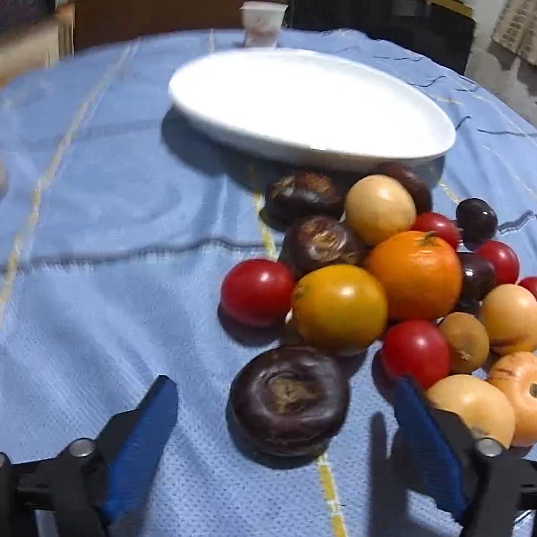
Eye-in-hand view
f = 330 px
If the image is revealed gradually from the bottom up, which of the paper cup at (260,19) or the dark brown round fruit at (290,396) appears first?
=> The dark brown round fruit
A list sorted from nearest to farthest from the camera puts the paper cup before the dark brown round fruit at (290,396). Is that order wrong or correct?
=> Wrong
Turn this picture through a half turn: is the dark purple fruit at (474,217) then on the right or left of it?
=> Left
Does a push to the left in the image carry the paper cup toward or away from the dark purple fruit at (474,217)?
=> Away from
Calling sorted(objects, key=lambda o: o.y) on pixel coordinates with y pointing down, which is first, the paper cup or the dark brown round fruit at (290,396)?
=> The paper cup
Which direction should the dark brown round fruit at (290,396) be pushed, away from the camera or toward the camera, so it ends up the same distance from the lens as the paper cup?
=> Away from the camera
